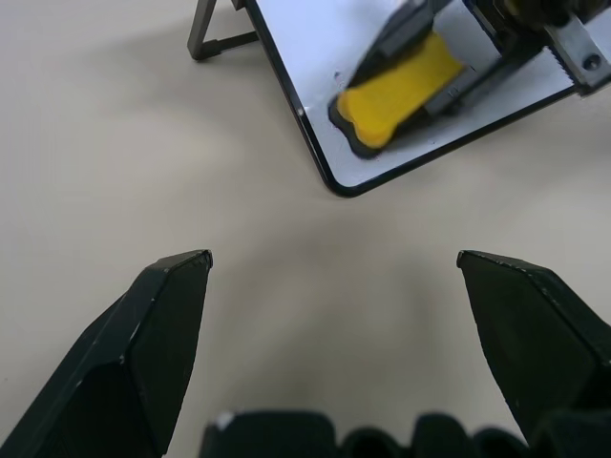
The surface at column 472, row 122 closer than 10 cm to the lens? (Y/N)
N
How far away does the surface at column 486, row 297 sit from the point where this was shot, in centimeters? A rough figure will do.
9 cm
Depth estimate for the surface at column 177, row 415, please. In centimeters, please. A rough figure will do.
8 cm
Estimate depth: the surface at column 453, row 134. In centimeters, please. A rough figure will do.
20 cm
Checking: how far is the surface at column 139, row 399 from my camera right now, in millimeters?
62 mm
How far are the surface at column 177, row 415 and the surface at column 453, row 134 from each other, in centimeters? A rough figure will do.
19 cm
